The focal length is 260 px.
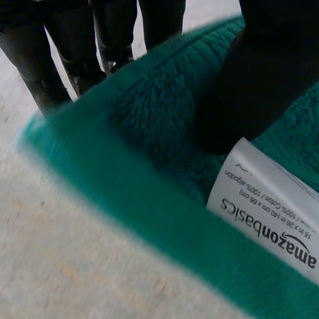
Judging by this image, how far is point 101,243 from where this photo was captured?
0.584 m

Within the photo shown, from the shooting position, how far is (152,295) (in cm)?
54.0

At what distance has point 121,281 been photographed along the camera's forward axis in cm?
55.4

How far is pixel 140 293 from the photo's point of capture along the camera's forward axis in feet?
1.783

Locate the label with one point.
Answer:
(271, 225)

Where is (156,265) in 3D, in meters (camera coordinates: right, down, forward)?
(-0.008, 0.229, 0.562)

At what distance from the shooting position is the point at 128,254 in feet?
1.879

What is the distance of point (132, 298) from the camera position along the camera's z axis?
0.541m

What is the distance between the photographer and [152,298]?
539mm

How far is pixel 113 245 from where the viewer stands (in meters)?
0.582
